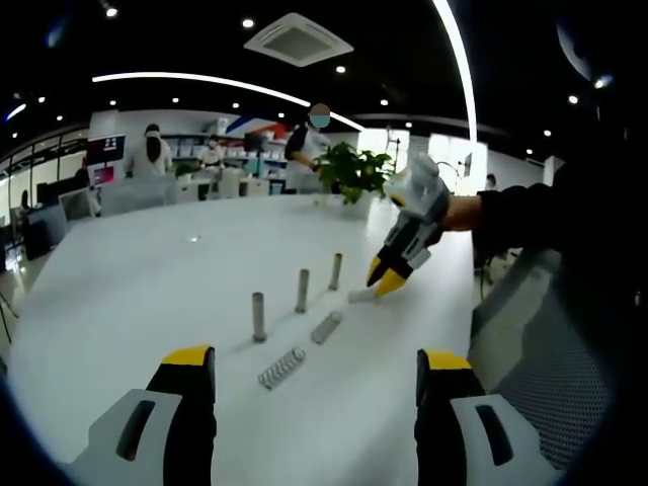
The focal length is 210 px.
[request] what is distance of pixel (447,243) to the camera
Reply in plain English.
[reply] Around 726 mm.
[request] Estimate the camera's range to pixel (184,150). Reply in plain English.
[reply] 3323 mm.
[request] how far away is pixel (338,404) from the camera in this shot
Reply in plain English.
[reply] Close to 148 mm.
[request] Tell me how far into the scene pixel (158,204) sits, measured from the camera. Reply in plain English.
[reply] 873 mm from the camera.
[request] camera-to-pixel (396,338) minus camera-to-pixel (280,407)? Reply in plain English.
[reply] 98 mm behind.
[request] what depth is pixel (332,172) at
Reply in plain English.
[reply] Its depth is about 868 mm.
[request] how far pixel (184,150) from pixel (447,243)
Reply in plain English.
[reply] Somewhere around 4616 mm.
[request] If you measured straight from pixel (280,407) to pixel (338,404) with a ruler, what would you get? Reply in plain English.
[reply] Around 49 mm.
